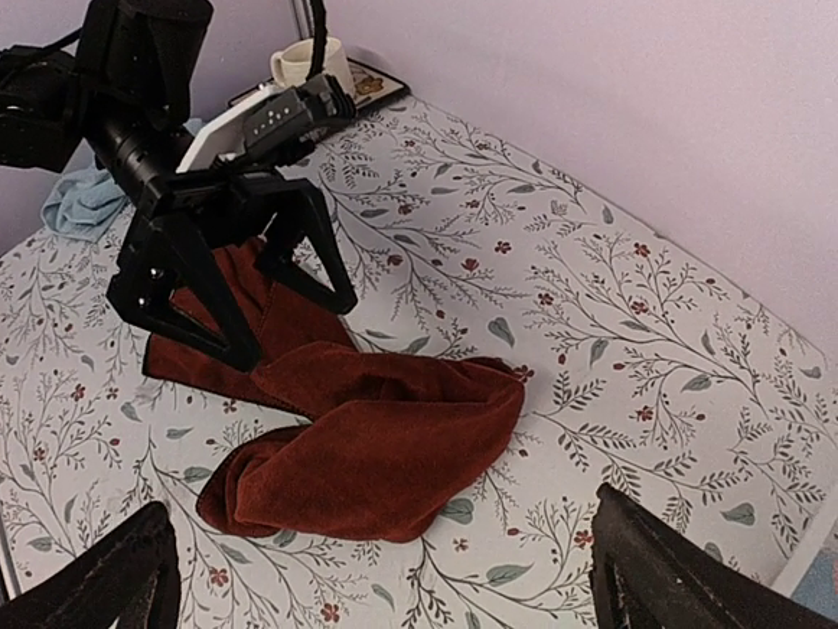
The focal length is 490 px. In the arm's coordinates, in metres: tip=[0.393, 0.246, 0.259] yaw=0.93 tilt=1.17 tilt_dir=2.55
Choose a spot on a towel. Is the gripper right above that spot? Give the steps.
Towel: pixel (407, 427)
Where the gripper would land: (427, 603)
Error right in the image ≈ -0.005 m
Error up in the image ≈ 0.109 m
Image right, in the arm's axes = (cos(yaw), sin(yaw)) = (cos(0.93), sin(0.93)) = (0.598, 0.802)
Image up, in the arm's axes = (-sin(yaw), cos(yaw)) = (-0.802, 0.598)
Move = error right · image right + error up · image up = -0.005 · (0.598, 0.802) + 0.109 · (-0.802, 0.598) = (-0.090, 0.061) m
New position = tip + move = (0.393, 0.246) + (-0.090, 0.061) = (0.303, 0.307) m
Length of the move = √((-0.090)² + 0.061²) = 0.109 m
Lined up (within 0.02 m)? 0.109 ≥ 0.02, so no
